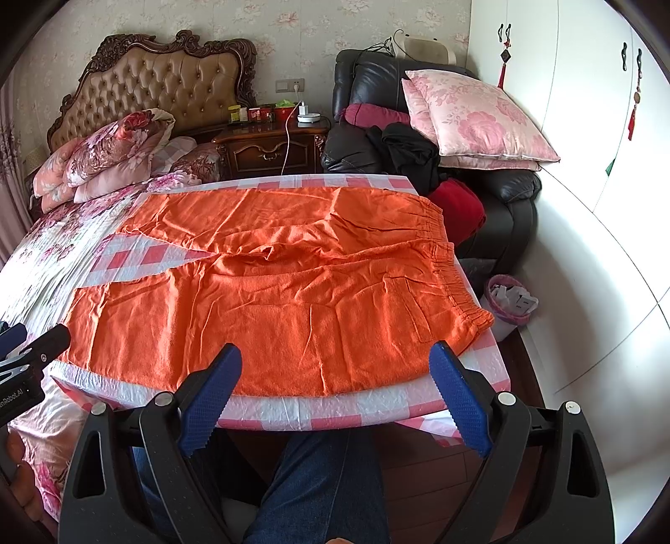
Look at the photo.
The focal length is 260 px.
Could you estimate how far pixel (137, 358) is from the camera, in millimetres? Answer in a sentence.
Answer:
I'd say 281 millimeters.
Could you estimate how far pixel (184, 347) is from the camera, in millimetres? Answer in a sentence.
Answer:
I'd say 300 millimeters.
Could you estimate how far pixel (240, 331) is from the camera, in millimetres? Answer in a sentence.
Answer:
I'd say 324 millimeters.
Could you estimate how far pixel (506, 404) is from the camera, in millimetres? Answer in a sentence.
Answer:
I'd say 63 millimeters.
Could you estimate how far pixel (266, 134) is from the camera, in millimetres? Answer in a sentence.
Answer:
I'd say 1057 millimeters.
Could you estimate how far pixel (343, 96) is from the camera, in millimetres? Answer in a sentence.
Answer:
I'd say 1084 millimeters.
